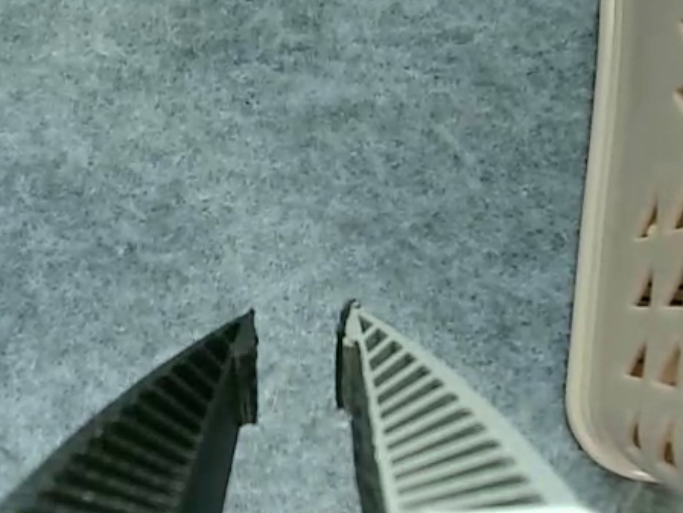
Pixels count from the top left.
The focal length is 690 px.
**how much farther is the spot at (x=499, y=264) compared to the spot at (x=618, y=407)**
My estimate is 28 millimetres.

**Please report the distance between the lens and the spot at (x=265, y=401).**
Roughly 185 millimetres from the viewpoint.

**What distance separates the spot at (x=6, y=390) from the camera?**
I'd say 186 millimetres.

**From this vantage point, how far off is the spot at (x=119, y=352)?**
Maybe 186 millimetres.

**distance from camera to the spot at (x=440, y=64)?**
The spot at (x=440, y=64) sits about 193 millimetres away.

